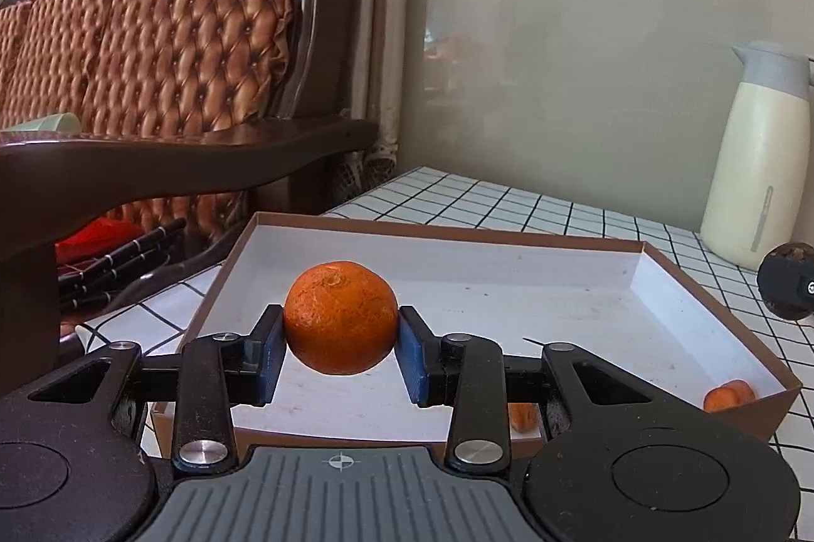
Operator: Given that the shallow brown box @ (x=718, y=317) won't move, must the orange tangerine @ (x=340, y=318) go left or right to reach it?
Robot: Right
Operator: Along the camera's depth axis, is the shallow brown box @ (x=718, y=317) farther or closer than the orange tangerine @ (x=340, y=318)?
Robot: Farther
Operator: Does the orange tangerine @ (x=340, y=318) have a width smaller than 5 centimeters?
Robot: Yes
